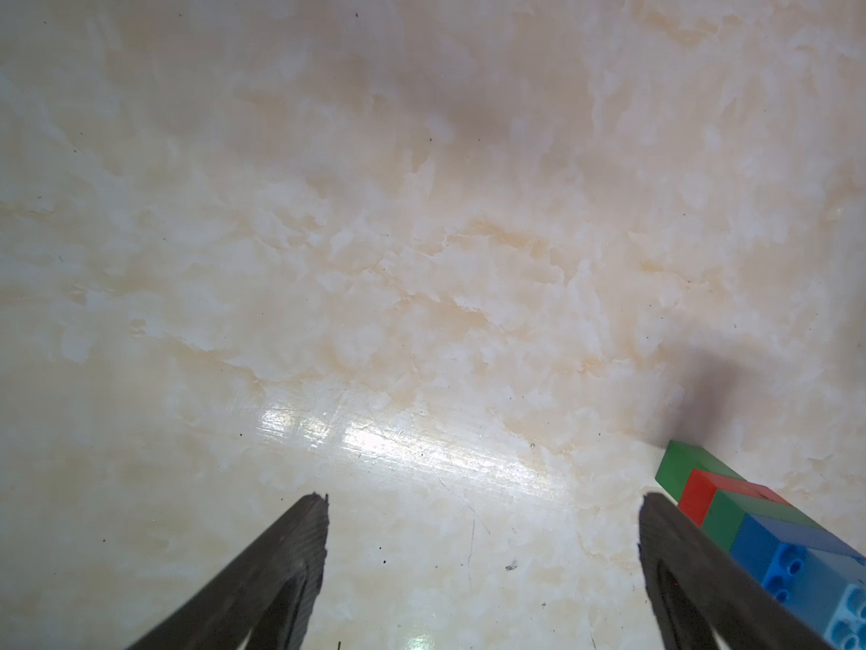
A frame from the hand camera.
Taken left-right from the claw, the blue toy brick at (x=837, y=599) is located 16cm right.
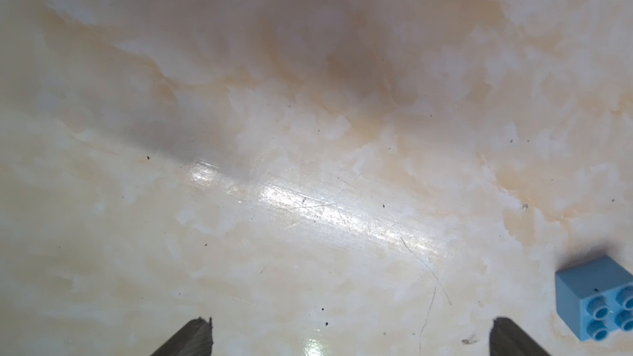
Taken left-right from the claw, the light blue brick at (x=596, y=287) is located 13cm right.
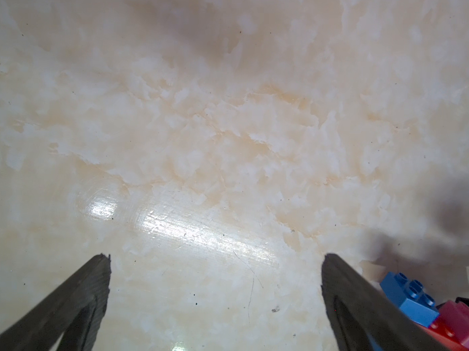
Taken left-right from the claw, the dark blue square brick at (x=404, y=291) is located 19cm right.
